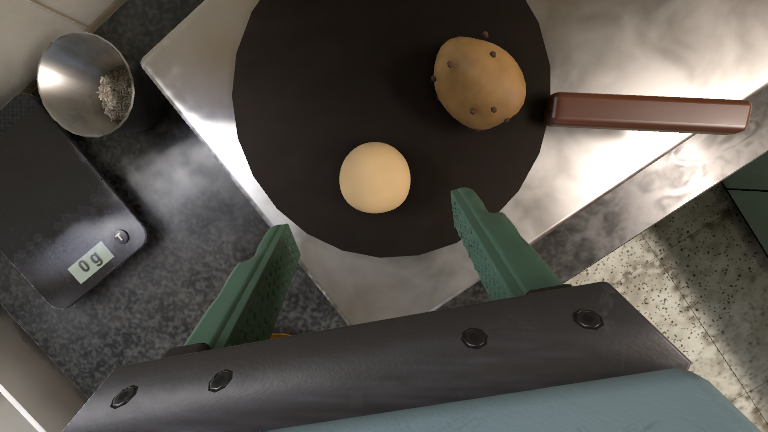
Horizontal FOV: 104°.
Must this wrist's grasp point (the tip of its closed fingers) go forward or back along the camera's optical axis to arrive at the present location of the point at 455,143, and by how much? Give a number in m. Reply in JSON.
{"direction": "forward", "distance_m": 0.067}

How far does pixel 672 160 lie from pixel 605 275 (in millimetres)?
1054

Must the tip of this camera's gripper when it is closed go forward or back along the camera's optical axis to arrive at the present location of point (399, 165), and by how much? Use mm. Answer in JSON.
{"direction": "forward", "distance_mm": 45}

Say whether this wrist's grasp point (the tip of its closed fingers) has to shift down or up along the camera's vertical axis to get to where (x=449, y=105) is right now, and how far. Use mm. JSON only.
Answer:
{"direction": "up", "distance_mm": 75}

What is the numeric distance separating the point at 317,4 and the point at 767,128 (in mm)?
490

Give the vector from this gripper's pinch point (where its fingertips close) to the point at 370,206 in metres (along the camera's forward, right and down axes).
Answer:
(0.048, -0.003, -0.010)

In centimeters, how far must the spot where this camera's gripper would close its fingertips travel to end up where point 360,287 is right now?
14.3

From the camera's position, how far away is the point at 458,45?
181mm

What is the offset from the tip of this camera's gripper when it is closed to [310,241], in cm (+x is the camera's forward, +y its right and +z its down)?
(12.3, -6.1, 1.9)

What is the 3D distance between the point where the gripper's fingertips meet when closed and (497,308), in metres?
0.10

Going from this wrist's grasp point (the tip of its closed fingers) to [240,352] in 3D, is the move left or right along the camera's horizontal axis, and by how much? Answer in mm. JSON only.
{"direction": "left", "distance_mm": 25}

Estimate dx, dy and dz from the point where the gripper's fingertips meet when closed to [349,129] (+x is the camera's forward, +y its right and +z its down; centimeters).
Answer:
(6.9, -1.9, -6.7)

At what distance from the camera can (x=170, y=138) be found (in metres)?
0.36

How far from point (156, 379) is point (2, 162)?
0.51m

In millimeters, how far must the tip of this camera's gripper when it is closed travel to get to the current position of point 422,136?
98

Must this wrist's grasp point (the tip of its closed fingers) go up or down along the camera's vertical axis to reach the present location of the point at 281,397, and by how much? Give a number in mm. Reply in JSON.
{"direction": "down", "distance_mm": 29}

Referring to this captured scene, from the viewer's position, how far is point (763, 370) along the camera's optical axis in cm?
122.2

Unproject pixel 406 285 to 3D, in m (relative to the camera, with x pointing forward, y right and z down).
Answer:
(0.278, 0.021, 0.064)

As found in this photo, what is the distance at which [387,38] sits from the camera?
0.21 meters

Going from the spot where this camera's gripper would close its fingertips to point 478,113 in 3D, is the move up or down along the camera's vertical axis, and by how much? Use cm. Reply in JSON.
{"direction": "up", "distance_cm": 6.8}
